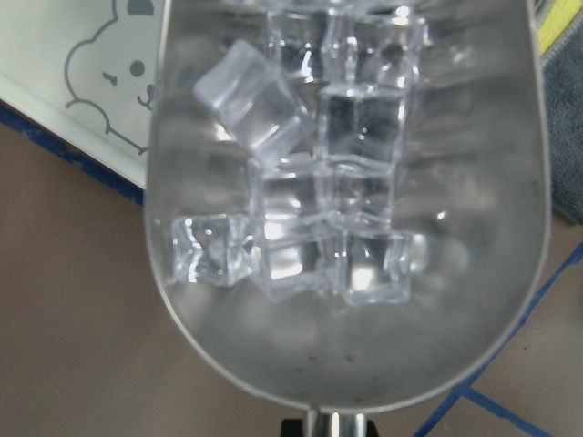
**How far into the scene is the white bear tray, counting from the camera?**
252 mm, roughly.

